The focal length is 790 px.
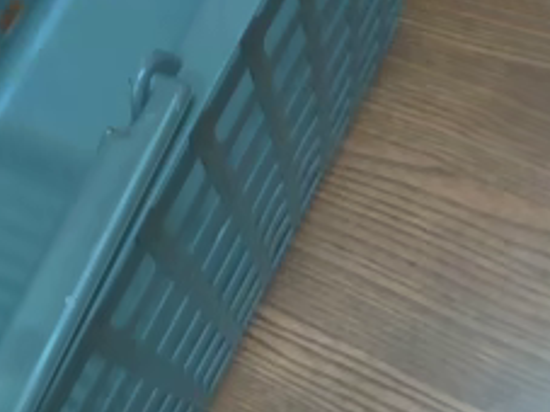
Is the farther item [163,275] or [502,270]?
[502,270]

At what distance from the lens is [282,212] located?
15.02 inches

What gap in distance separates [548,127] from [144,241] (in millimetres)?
319

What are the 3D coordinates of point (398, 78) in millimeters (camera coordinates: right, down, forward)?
(77, -78, 505)

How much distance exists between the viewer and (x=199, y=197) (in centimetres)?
26.1

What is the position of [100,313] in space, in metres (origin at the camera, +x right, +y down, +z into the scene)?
(-0.050, 0.031, 0.226)

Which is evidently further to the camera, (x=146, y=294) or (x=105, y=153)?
(x=146, y=294)

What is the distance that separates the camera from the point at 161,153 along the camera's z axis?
0.196 meters

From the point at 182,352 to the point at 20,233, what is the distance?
209 millimetres

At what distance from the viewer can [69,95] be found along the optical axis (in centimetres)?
51.9

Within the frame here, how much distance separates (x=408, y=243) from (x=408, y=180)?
0.040 metres

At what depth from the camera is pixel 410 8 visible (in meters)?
0.523

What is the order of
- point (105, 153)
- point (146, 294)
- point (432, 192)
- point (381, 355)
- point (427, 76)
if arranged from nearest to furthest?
point (105, 153) → point (146, 294) → point (381, 355) → point (432, 192) → point (427, 76)

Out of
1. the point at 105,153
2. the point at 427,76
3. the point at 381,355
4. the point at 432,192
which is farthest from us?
the point at 427,76

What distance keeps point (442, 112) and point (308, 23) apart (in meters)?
0.218

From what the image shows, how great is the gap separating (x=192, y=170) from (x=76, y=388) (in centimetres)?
7.6

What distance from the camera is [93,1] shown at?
1.778 ft

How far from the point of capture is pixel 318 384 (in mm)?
440

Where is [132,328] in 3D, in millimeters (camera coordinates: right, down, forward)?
(-47, 40, 254)

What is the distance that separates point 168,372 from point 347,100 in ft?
0.600

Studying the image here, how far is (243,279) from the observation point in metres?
0.367

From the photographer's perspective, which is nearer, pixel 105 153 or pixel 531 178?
pixel 105 153

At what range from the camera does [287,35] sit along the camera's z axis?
27.4 centimetres
